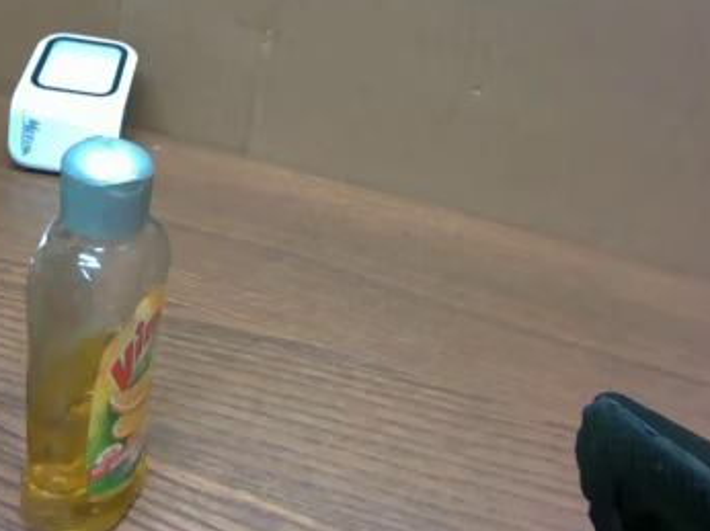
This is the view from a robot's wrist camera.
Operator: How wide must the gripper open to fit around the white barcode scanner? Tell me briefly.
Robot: Just about 9.0 cm.
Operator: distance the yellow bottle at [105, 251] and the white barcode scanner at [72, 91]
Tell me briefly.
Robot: Roughly 35.8 cm.
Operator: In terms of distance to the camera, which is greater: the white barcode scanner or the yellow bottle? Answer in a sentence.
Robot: The white barcode scanner is further.
